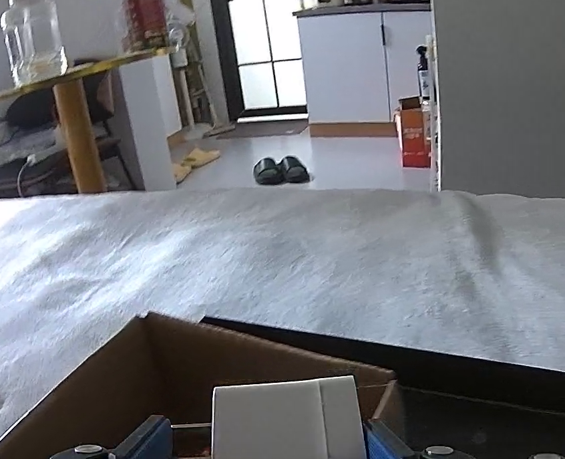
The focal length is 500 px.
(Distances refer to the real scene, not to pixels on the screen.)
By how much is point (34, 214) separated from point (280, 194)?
43.7cm

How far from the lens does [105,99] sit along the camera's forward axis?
1530mm

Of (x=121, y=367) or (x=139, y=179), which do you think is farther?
(x=139, y=179)

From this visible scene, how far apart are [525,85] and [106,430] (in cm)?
141.6

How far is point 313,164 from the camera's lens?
2.302 metres

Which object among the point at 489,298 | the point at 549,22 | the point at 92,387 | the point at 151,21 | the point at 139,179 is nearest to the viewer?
the point at 92,387

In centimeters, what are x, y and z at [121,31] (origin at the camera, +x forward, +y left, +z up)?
(105.9, 36.5, 47.3)

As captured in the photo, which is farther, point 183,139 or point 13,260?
point 183,139

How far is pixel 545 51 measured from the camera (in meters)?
1.215

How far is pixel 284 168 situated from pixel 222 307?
165.5 cm

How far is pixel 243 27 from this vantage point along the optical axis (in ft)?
9.932

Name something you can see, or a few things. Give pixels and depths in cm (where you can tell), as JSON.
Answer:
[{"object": "gold side table", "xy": [65, 87]}, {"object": "box", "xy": [92, 401], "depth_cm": 22.3}, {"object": "white rectangular block", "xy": [286, 441], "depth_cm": 11.3}]

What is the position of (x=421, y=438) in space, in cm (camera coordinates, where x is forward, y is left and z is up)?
(26.5, -8.3, -12.0)

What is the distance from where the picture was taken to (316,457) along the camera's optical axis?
10.9 cm

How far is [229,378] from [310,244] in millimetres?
326

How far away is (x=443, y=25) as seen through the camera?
1289 mm

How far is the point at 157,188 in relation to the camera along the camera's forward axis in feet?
6.196

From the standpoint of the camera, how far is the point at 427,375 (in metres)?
0.295
